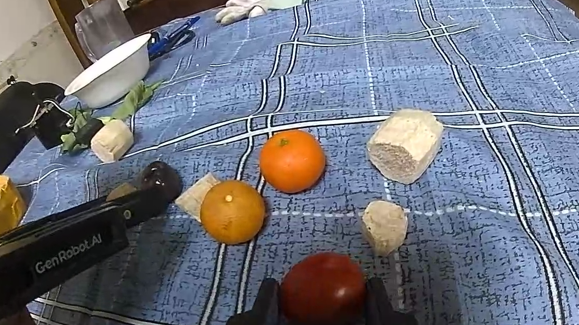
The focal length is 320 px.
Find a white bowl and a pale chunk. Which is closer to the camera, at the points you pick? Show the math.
White bowl: pixel (106, 81), depth ≈ 31.5 cm
Pale chunk: pixel (405, 143), depth ≈ 14.5 cm
Comparison: 14.5 < 31.5
Answer: pale chunk
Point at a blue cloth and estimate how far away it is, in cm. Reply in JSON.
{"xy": [569, 239], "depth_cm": 11.8}
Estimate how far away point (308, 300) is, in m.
0.104
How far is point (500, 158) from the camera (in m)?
0.158
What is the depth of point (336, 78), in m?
0.242
